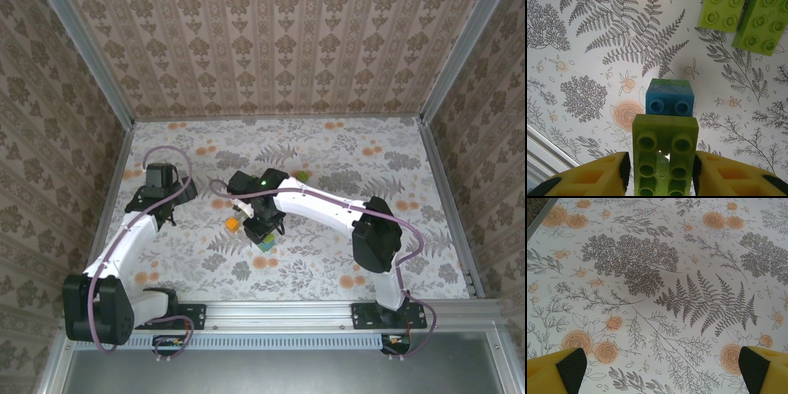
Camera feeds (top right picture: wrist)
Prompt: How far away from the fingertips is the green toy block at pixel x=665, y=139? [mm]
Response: 19

